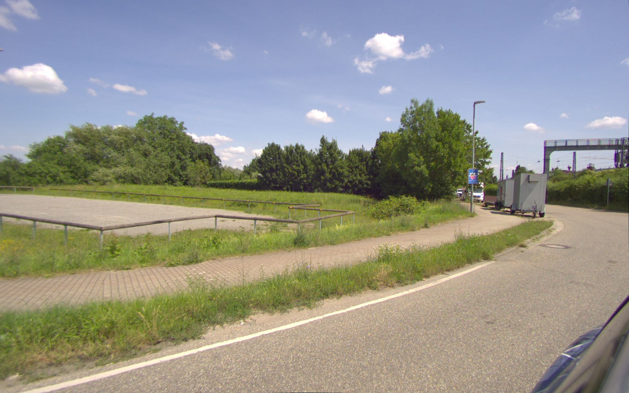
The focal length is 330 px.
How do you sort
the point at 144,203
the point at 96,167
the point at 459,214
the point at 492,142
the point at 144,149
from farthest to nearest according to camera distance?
the point at 144,149 → the point at 96,167 → the point at 492,142 → the point at 144,203 → the point at 459,214

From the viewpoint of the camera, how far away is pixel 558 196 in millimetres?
40822

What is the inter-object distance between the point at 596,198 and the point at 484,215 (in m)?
23.8

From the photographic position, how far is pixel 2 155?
5215 centimetres

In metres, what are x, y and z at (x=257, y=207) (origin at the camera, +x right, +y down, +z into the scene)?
(-5.53, 1.49, 33.64)

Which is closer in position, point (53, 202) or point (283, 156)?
point (53, 202)

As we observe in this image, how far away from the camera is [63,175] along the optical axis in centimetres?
5935

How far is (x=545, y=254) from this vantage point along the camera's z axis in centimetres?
830

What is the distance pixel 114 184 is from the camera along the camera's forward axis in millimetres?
55167

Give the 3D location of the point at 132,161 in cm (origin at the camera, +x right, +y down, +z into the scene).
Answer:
(-3697, -615, 6758)

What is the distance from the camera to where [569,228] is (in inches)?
541

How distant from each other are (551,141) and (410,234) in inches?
2135

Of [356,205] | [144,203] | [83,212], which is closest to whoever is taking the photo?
[83,212]

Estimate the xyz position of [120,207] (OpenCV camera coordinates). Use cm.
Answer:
(-1700, 126, 2916)

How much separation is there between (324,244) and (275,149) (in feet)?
202

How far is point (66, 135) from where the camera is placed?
64.1 metres

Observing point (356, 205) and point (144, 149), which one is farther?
point (144, 149)

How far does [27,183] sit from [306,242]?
63.8 metres

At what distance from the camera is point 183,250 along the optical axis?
792 centimetres

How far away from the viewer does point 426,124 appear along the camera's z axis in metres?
29.1

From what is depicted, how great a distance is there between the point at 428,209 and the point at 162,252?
1666cm

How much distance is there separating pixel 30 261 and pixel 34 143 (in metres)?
70.7

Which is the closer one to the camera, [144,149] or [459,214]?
[459,214]
